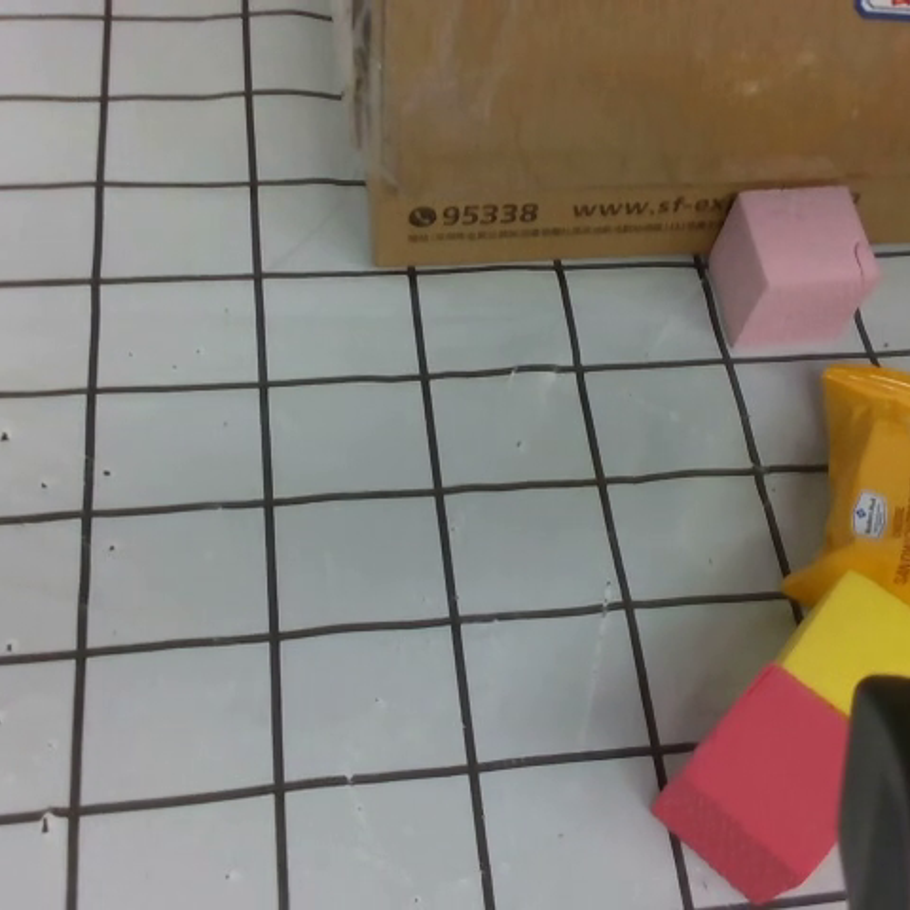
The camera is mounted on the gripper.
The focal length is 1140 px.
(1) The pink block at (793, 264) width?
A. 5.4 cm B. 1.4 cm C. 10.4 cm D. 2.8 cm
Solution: A
